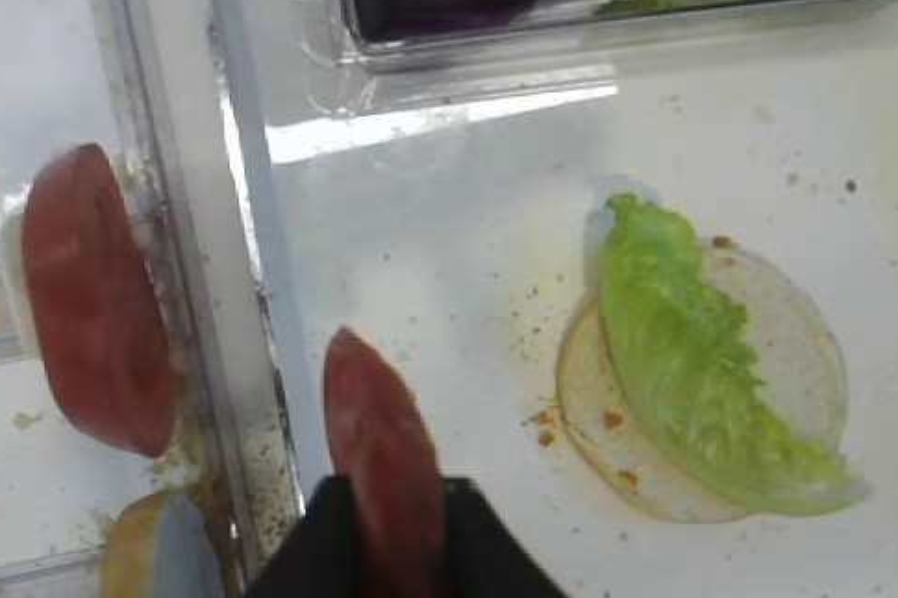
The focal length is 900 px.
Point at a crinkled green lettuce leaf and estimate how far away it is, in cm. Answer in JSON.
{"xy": [684, 361], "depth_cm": 27.1}
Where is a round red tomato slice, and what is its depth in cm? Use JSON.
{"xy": [97, 311], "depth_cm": 21.2}
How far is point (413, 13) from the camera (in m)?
0.28
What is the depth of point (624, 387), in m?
0.28
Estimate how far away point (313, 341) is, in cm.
29.2
